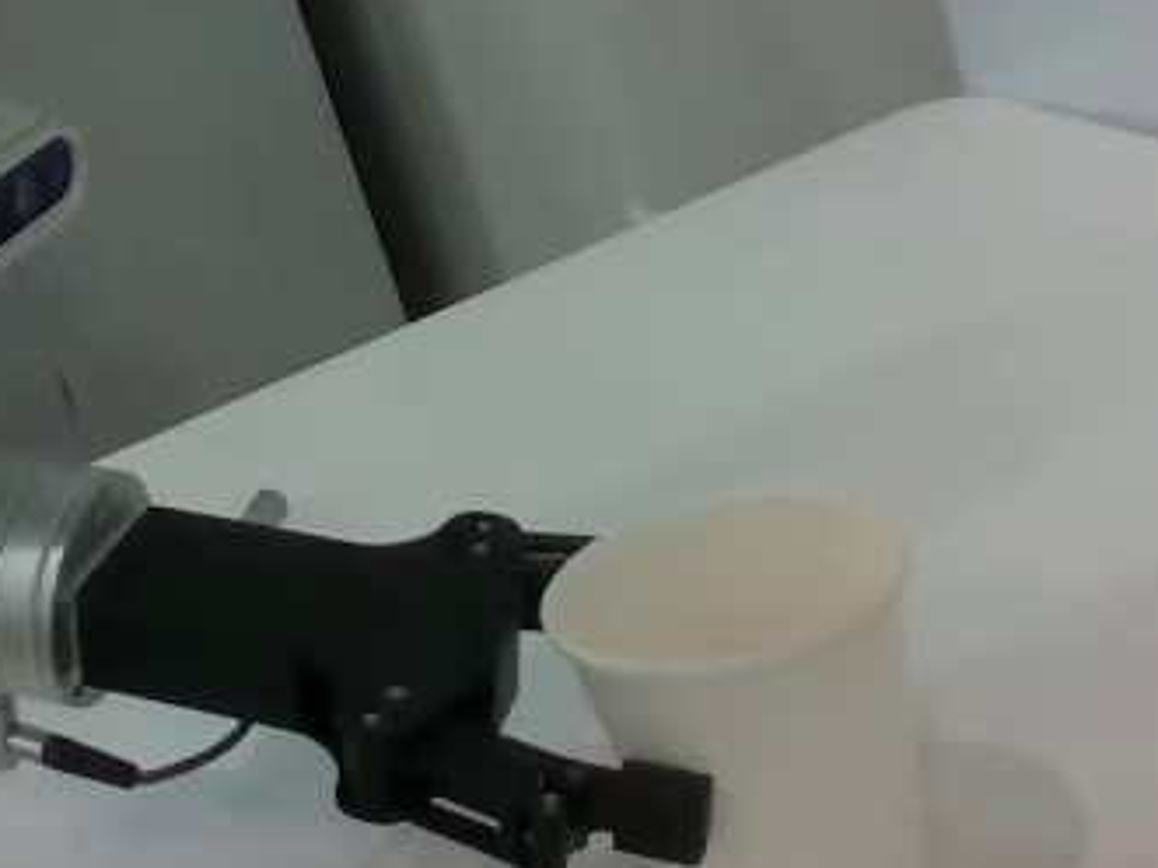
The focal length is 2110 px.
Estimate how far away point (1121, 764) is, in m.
0.481
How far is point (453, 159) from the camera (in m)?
2.264
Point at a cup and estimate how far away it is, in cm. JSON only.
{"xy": [760, 719], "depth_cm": 41.4}
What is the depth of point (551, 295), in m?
0.843
